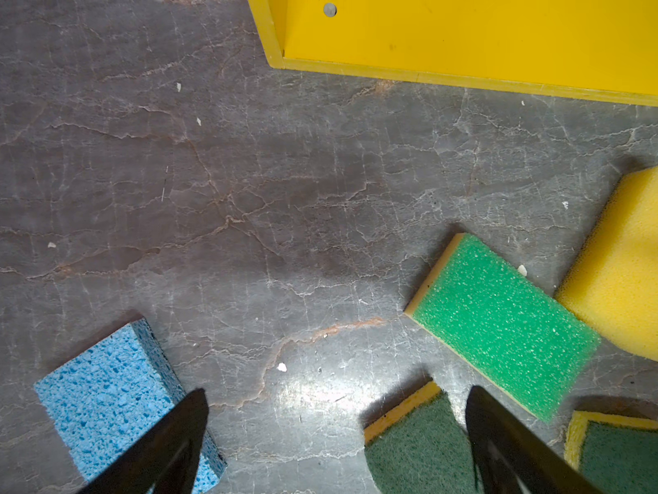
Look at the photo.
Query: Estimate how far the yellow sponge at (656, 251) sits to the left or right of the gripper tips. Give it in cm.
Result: Right by 21.5 centimeters
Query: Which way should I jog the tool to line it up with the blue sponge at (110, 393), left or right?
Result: Left
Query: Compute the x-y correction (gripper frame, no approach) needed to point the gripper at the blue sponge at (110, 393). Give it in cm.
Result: Left by 15.3 centimeters, down by 8.0 centimeters
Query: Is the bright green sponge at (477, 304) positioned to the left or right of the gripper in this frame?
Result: Right
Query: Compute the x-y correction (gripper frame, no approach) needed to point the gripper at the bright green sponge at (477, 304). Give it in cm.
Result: Right by 9.6 centimeters, down by 3.0 centimeters
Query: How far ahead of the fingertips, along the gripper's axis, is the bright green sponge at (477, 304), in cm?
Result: Roughly 8.8 centimeters
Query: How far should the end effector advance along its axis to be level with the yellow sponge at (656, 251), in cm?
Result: Roughly 10.2 centimeters
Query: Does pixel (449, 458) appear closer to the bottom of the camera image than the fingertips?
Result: Yes
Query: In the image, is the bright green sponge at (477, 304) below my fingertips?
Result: No
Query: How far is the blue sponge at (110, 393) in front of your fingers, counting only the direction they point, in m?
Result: Roughly 0.063 meters
